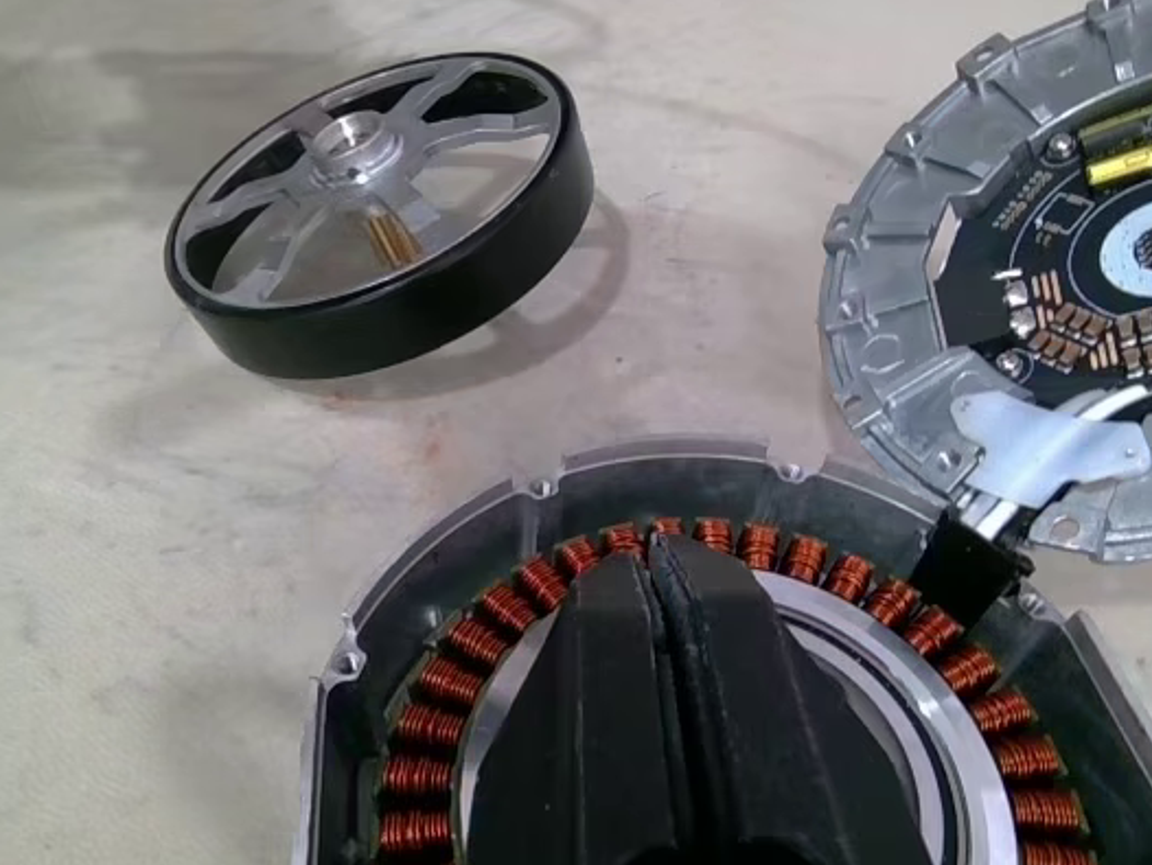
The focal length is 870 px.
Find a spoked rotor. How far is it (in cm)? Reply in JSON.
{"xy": [417, 298], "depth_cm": 14.3}
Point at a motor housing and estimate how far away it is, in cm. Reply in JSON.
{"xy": [425, 806], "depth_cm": 9.5}
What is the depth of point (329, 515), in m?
0.142
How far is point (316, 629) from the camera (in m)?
0.128
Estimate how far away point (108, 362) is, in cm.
16.4
